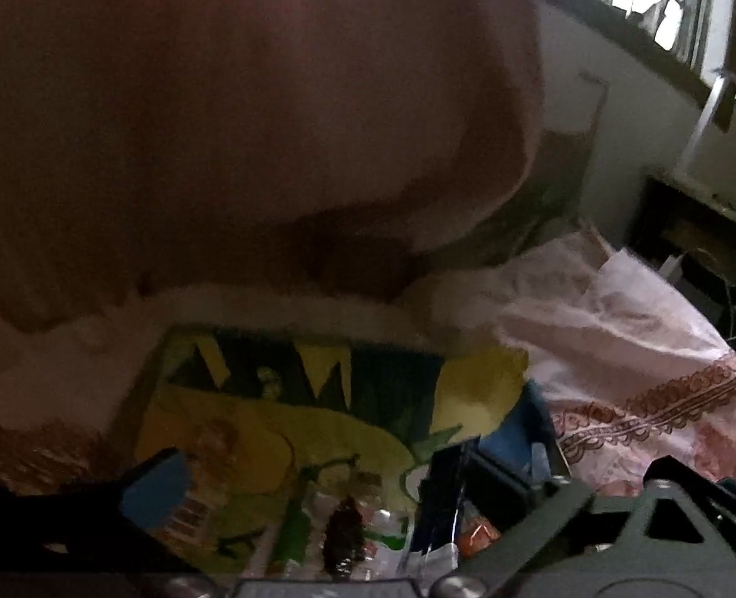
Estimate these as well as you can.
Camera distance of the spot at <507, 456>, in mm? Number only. 398
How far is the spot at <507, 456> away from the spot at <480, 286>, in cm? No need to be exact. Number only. 28
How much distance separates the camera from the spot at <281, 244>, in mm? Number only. 621
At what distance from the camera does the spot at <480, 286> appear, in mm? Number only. 626
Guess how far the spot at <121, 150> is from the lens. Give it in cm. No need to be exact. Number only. 48
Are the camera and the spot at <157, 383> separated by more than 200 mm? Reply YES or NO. YES
